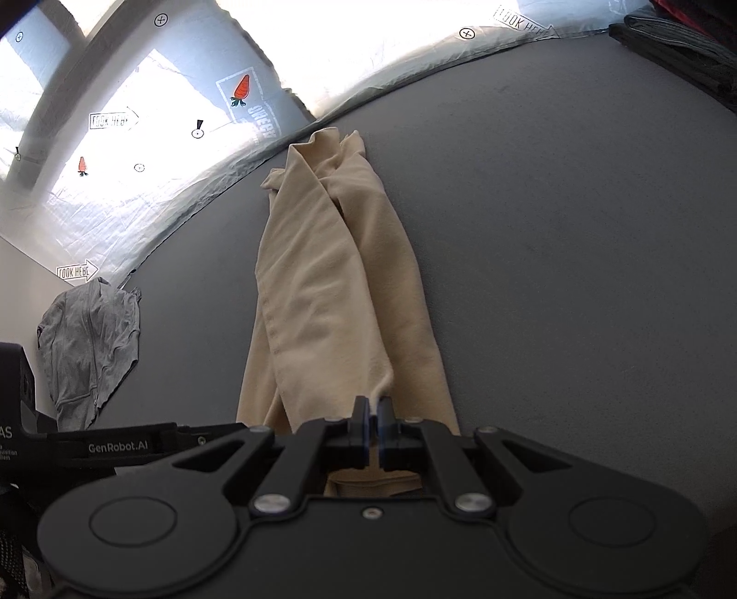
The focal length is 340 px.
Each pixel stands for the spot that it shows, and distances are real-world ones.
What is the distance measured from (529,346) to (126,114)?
826 mm

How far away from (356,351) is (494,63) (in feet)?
1.887

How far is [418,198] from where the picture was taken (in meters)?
0.341

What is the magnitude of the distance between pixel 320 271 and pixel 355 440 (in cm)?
17.1

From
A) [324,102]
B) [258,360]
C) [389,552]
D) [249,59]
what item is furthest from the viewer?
[324,102]

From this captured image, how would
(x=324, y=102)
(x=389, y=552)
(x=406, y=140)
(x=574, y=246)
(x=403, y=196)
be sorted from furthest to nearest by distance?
(x=324, y=102) > (x=406, y=140) > (x=403, y=196) > (x=574, y=246) > (x=389, y=552)

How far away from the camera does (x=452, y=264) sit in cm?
27.6

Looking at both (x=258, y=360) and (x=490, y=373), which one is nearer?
(x=490, y=373)

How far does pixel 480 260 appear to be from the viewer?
0.265 m

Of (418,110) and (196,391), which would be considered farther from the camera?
(418,110)

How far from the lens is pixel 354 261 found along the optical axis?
0.770ft

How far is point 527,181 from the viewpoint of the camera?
0.282m

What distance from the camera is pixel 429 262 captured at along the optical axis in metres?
0.289

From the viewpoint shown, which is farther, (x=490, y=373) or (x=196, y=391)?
(x=196, y=391)

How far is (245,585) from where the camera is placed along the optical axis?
35 mm

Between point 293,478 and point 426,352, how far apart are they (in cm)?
17.2

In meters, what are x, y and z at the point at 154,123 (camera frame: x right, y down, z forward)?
(-0.473, -0.417, 0.529)

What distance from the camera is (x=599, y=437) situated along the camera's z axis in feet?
0.523

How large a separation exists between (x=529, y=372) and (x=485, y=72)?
0.518 m

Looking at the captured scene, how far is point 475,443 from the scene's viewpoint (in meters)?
0.085

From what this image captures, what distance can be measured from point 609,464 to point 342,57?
694 mm

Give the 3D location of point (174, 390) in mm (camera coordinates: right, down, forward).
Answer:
(-261, 93, 384)

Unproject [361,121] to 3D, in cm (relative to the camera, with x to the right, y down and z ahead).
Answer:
(-2.5, -34.5, 52.8)
